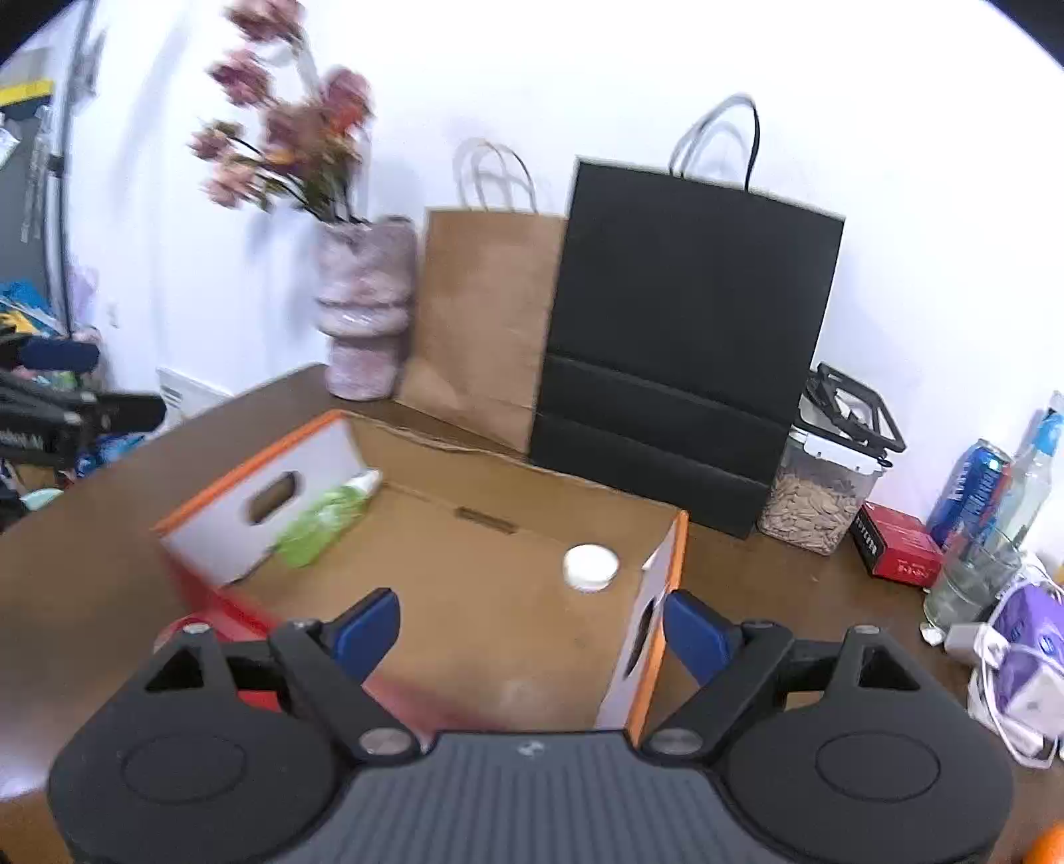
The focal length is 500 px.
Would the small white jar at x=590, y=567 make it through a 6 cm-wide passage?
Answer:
yes
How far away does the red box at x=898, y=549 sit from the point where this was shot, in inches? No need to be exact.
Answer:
16
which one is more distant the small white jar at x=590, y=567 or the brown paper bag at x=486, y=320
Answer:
brown paper bag
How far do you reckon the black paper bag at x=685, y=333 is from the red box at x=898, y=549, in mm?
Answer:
318
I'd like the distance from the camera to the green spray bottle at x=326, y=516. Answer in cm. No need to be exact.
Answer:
38
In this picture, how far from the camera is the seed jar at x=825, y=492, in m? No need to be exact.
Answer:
0.43
